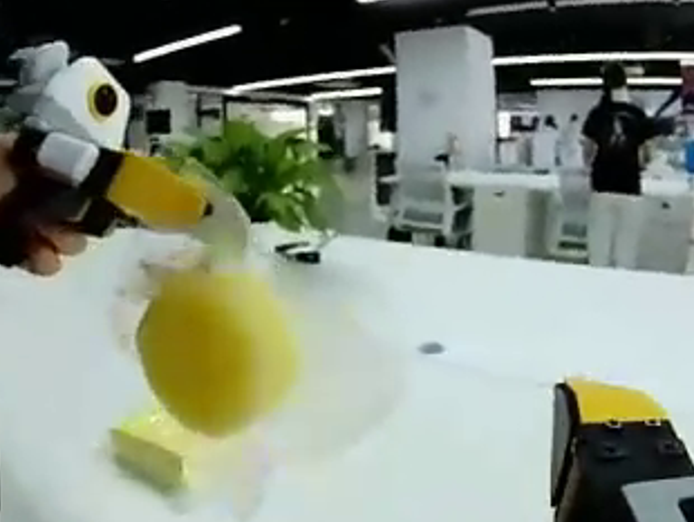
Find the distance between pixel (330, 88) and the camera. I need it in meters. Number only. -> 5.61
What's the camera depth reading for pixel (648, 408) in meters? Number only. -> 0.09
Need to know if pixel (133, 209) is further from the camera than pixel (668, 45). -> nope
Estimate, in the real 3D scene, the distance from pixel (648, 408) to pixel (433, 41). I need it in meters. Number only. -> 6.03
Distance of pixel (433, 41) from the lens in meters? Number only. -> 5.38
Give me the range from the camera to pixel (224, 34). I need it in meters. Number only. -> 5.21
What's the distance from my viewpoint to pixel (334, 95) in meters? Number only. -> 5.53
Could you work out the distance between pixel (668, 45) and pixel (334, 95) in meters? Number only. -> 4.67
